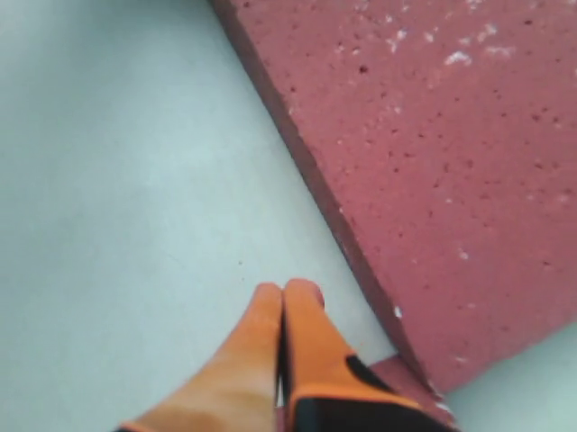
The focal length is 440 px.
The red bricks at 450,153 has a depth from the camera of 13.3 centimeters.
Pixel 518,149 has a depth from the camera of 13.3 centimeters.
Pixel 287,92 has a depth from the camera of 13.5 centimeters.
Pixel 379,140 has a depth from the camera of 13.4 centimeters.
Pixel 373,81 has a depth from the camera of 13.5 centimeters.
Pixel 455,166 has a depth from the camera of 13.3 centimeters.
